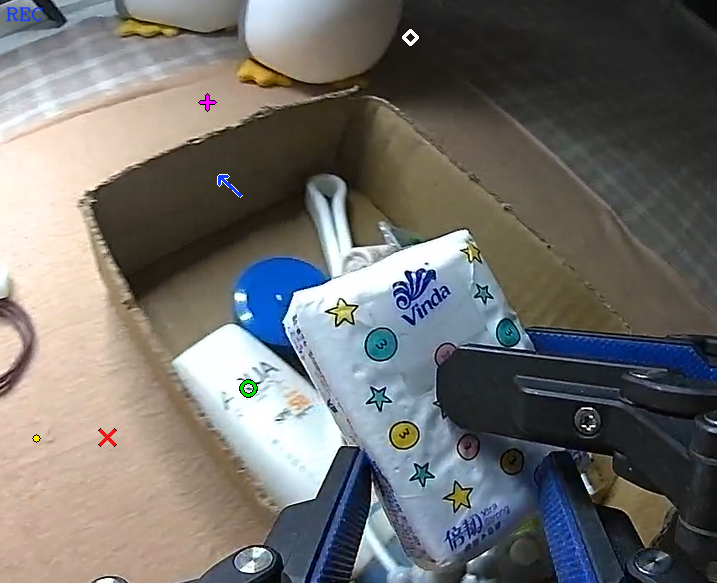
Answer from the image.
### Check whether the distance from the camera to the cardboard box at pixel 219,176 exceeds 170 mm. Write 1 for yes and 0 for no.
1

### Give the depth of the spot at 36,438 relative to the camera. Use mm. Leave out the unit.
196

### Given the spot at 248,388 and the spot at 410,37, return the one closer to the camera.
spot at 248,388

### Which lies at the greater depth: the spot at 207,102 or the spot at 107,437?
spot at 207,102

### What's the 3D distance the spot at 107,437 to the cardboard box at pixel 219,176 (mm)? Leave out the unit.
136

